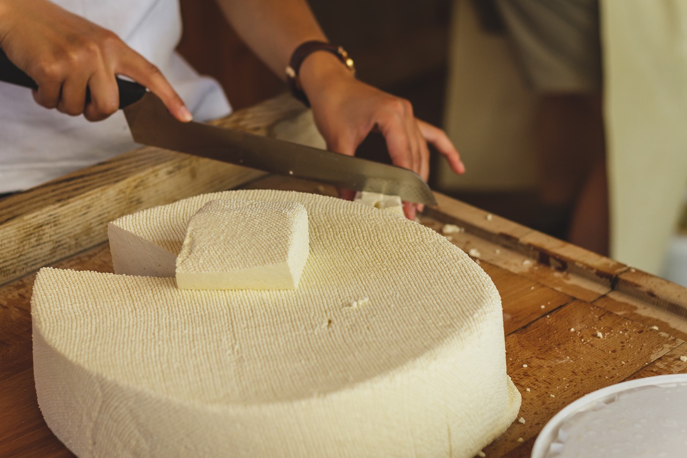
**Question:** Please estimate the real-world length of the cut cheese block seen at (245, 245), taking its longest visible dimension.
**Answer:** 8.7 cm

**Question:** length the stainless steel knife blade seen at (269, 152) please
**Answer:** 25.8 cm

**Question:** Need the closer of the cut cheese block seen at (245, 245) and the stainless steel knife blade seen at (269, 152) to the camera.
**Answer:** the cut cheese block

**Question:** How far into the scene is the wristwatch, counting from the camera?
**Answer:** 104.4 cm

